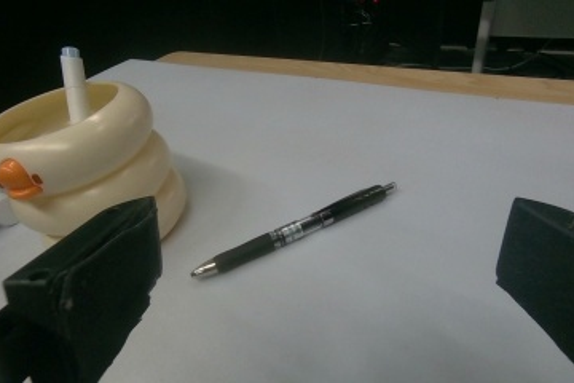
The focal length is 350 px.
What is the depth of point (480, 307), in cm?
17.5
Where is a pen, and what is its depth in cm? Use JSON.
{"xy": [367, 197], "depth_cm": 23.9}
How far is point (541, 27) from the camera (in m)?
1.318
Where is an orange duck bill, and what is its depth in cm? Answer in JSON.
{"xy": [21, 184], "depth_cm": 17.7}
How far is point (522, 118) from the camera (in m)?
0.296
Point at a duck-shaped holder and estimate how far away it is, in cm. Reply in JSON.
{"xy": [69, 168], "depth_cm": 18.4}
